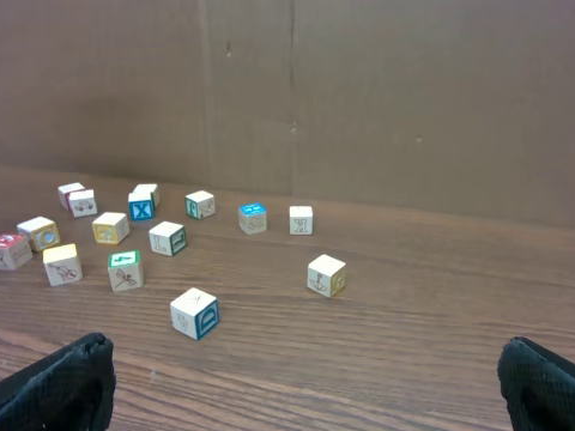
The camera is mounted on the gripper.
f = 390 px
the pale cube at 125,267 side relative to gripper (left/right)	left
the white cube at 325,268 lateral offset	0.3 inches right
the block at 194,310 distance from fingertips	10.7 inches
